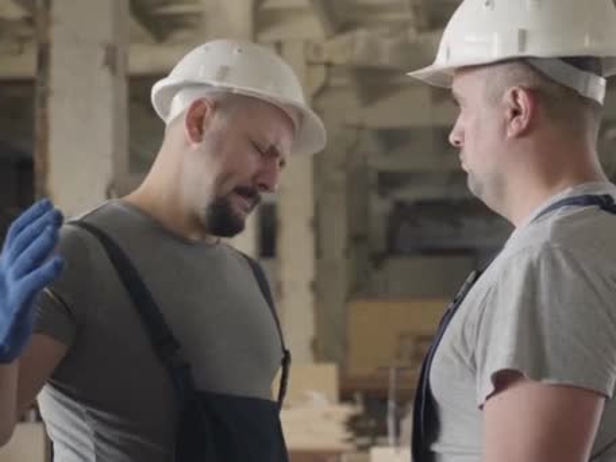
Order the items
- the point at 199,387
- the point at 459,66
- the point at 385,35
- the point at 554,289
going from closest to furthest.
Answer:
the point at 554,289 < the point at 459,66 < the point at 199,387 < the point at 385,35

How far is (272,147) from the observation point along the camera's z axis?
3.11 m

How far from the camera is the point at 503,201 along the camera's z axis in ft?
6.57

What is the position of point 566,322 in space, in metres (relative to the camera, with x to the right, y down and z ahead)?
(0.40, 0.14, 1.72)

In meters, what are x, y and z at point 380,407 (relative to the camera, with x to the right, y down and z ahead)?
(0.79, 1.94, 12.36)

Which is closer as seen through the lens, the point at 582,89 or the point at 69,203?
the point at 582,89

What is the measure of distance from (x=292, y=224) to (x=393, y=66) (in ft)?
6.62

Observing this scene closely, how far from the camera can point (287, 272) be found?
1094cm

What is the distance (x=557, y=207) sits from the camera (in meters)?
1.89

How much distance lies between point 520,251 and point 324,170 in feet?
40.3

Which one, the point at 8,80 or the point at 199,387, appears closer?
the point at 199,387

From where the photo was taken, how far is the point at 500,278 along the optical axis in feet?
5.96

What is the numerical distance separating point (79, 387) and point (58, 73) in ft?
11.9

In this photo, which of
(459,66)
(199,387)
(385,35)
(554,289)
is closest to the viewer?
(554,289)

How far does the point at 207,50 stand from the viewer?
317 cm

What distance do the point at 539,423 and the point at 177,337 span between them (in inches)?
49.9

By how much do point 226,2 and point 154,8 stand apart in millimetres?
2796

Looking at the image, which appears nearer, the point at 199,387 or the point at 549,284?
the point at 549,284

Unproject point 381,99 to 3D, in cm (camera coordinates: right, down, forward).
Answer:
(85, -151, 1292)

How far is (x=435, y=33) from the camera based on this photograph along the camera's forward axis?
9890 millimetres

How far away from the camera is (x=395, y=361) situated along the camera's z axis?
465 inches

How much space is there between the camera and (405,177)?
1893 cm

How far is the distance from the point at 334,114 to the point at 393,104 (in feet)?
2.38
